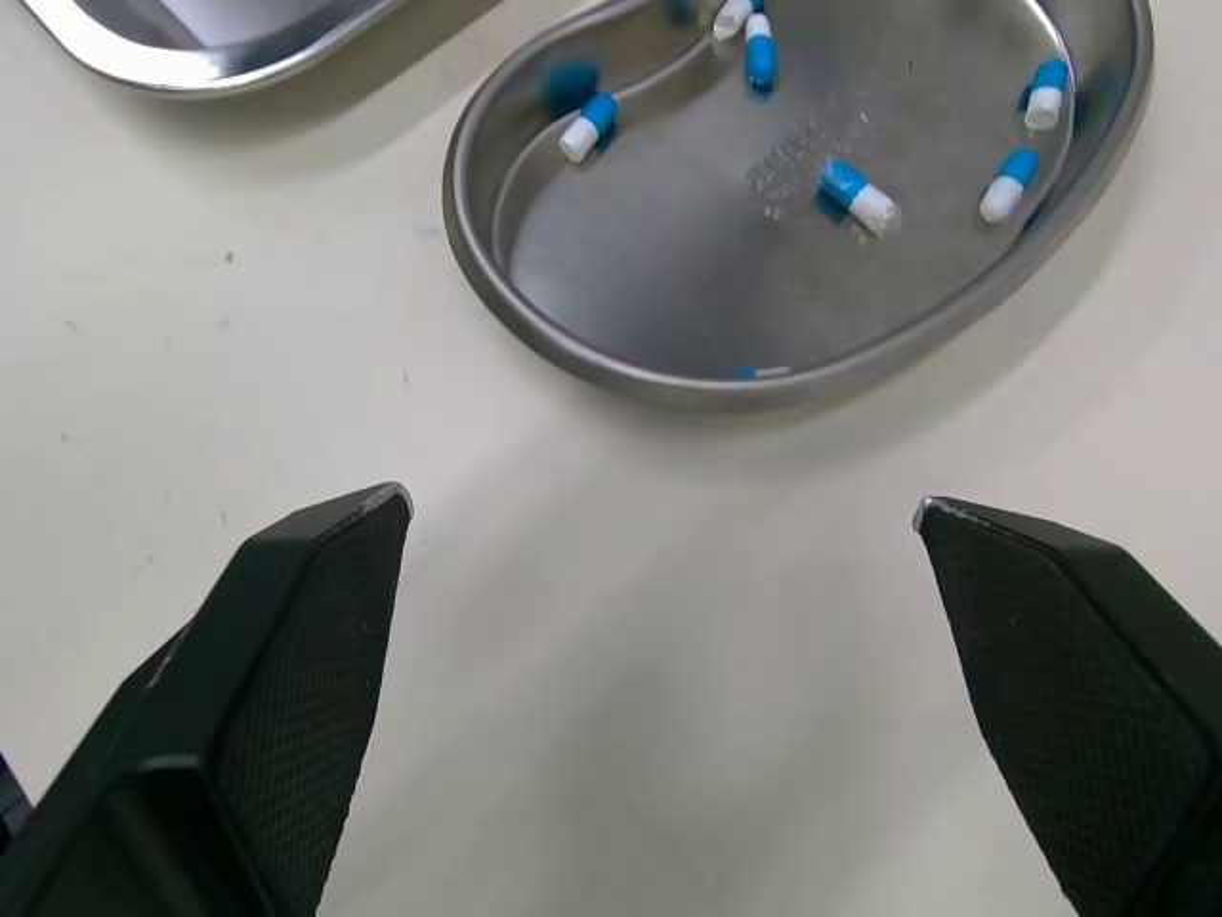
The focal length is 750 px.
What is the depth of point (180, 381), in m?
0.18
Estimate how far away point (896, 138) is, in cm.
19.3
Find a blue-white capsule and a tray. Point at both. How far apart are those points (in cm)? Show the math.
Blue-white capsule: pixel (1051, 85), depth ≈ 18.5 cm
Tray: pixel (676, 268), depth ≈ 18.4 cm
Difference in the image plane ≈ 10.6 cm
Depth difference = 18.5 − 18.4 = 0.1 cm
Distance = √(difference in the image plane² + depth difference²) = √(10.6² + 0.1²) = 10.6 cm
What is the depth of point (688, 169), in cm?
19.1
